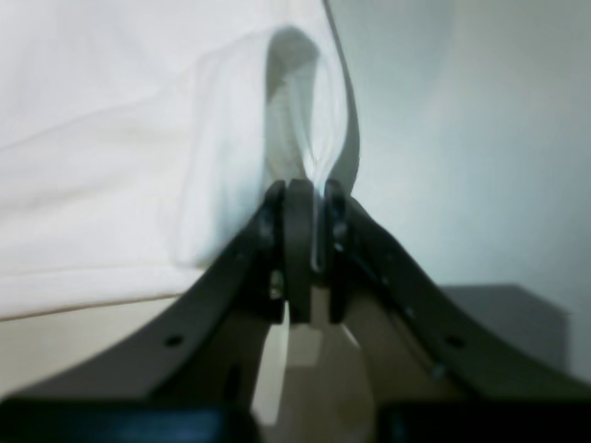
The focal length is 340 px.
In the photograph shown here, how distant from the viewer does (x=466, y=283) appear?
12.6cm

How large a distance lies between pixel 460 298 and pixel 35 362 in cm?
20.4

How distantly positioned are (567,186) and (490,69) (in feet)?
0.182

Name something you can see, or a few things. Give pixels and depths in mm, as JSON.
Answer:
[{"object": "shirt", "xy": [93, 153], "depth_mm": 165}]

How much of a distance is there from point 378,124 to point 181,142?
86mm

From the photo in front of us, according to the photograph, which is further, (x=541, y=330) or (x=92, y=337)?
(x=92, y=337)

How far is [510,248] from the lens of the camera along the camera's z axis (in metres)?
0.122

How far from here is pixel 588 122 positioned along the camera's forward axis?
116 mm

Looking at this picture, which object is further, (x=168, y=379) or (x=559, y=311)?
(x=559, y=311)

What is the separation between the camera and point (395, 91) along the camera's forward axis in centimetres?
14.1

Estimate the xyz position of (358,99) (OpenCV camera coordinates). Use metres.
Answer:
(0.028, -0.053, 0.146)

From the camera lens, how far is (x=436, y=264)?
0.426 feet

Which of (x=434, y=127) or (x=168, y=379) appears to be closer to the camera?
(x=168, y=379)

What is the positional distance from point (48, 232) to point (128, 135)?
0.197 feet

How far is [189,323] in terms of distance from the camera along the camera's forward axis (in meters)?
0.065

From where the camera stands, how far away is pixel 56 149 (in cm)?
17.0

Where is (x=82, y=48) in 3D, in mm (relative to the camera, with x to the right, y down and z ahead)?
(-105, -86, 180)

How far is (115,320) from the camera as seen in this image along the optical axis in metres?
0.165
